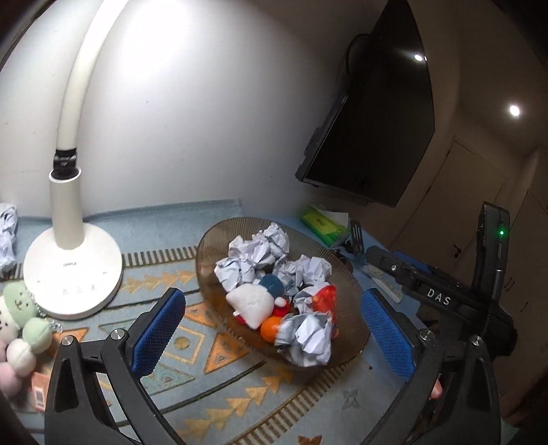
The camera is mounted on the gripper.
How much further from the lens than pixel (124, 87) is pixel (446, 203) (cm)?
164.5 cm

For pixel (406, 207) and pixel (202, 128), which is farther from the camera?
pixel (406, 207)

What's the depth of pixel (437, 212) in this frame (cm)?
191.3 cm

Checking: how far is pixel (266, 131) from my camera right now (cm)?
37.8 cm

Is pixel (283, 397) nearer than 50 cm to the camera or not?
yes

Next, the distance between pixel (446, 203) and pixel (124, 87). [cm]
277.6 cm

